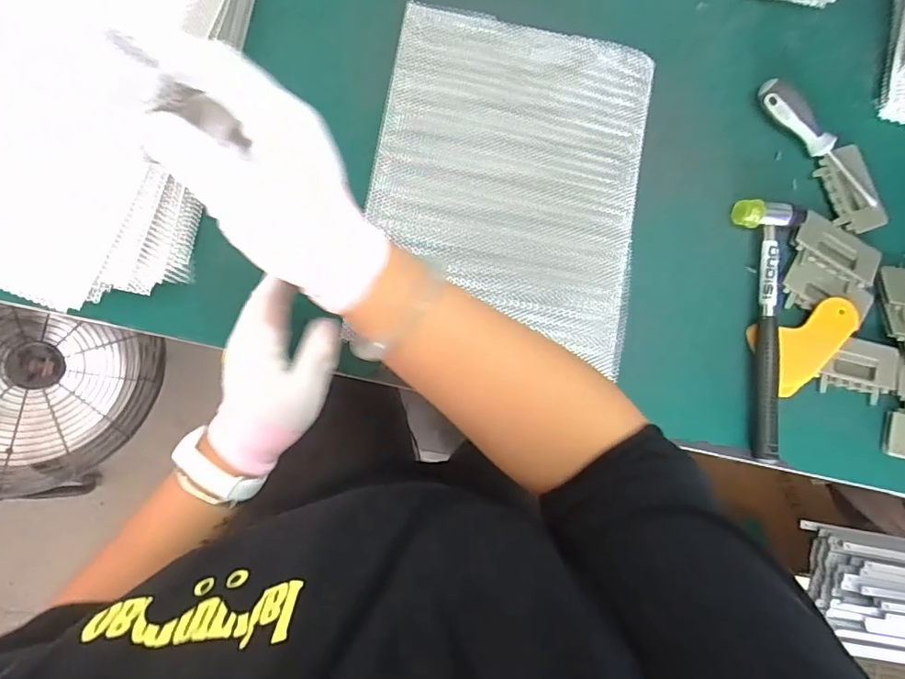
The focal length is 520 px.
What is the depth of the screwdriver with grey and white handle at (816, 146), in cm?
50.9
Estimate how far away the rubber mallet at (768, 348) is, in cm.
48.6
